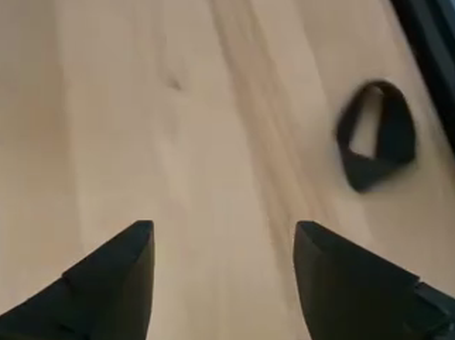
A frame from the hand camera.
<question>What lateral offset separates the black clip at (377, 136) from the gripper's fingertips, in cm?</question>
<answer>9 centimeters right</answer>
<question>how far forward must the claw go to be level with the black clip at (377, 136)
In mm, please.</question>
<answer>120 millimeters</answer>
